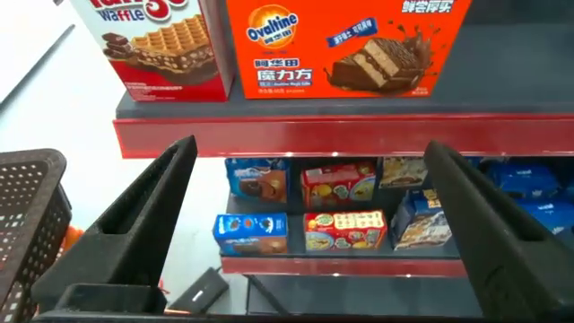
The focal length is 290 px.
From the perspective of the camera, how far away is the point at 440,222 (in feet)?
1.60

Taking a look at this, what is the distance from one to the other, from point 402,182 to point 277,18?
51.6cm

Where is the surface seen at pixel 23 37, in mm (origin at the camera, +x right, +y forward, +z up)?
(-1462, 1613, 701)

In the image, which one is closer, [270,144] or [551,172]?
[270,144]

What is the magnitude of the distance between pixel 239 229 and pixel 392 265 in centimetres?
30.3

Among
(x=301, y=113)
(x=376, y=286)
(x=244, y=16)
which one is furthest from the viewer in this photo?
(x=376, y=286)

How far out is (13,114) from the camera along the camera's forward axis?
1479 mm

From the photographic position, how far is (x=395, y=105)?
0.823 feet

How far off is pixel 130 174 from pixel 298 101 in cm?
123.2

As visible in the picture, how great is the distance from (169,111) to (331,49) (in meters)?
0.15

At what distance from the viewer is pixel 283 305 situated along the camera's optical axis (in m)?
0.86

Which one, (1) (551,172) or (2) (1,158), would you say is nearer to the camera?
(2) (1,158)

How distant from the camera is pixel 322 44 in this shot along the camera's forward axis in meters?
0.22

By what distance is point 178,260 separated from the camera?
1.06m

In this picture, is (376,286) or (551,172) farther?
(376,286)

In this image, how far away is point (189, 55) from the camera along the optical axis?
0.23m

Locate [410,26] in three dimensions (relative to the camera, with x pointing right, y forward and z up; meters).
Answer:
(0.086, 0.208, 0.098)

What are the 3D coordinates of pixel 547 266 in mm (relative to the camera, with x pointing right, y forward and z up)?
(61, 70, -24)

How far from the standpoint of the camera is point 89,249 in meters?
0.07

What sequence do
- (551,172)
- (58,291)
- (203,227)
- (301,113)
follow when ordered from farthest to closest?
(203,227)
(551,172)
(301,113)
(58,291)

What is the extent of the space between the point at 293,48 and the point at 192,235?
3.353 feet

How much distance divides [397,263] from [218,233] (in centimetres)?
34.3

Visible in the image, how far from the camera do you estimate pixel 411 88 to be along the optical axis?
0.823ft
